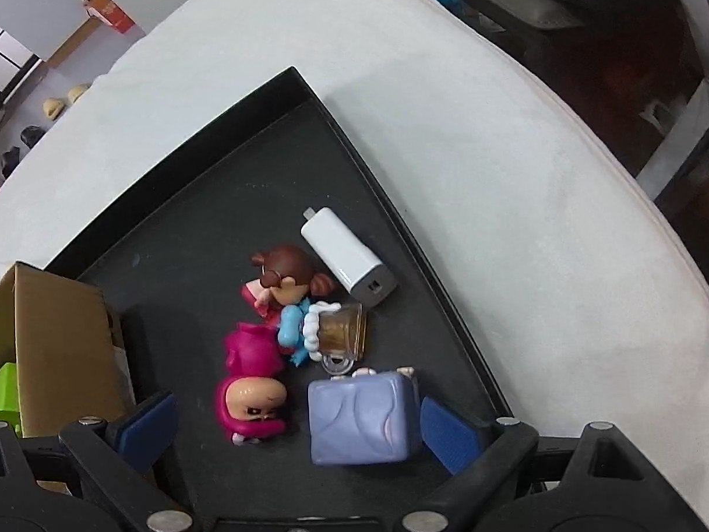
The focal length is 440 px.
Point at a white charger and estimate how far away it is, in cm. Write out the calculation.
Pixel: (352, 262)
Opposite edges: (329, 269), (359, 240)
Size in pixels = sqrt((359 - 329)^2 + (269 - 240)^2) = 42 px
Physical size: about 2.0 cm
Distance from the camera = focal length * physical size / size in pixels = 440 * 2.0 / 42 = 21.0 cm
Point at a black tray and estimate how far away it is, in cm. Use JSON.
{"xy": [168, 254], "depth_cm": 30.5}
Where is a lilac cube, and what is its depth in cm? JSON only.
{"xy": [362, 419], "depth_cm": 16.6}
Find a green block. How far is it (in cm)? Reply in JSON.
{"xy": [6, 407], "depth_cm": 26.5}
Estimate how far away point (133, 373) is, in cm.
28.6
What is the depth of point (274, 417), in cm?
21.3
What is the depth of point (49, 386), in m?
0.21
